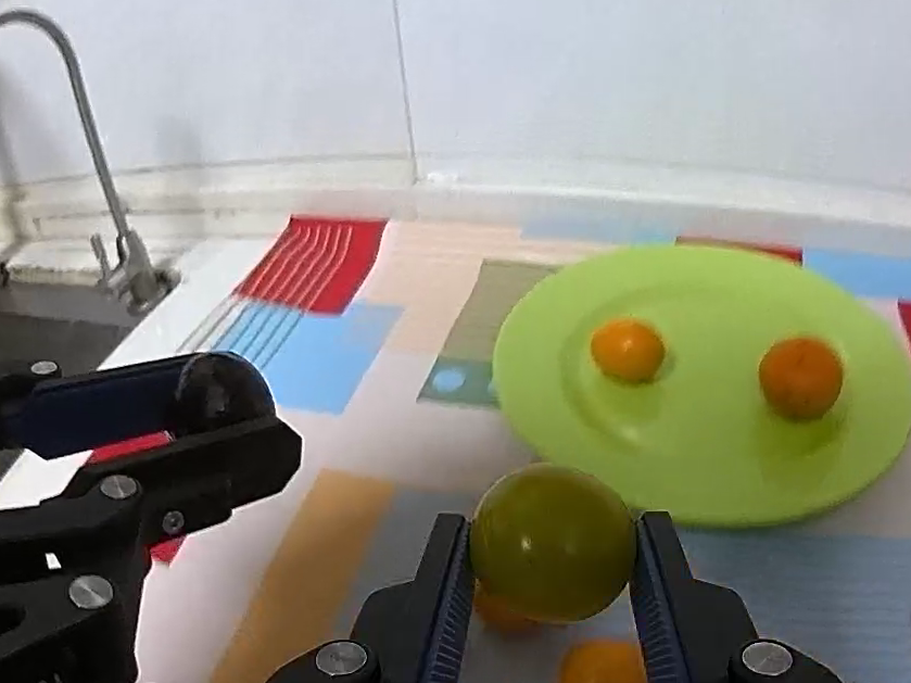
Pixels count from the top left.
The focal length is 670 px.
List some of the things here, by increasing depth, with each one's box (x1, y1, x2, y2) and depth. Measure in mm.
- orange fruit: [758, 337, 845, 420], 299 mm
- orange fruit: [590, 318, 666, 384], 328 mm

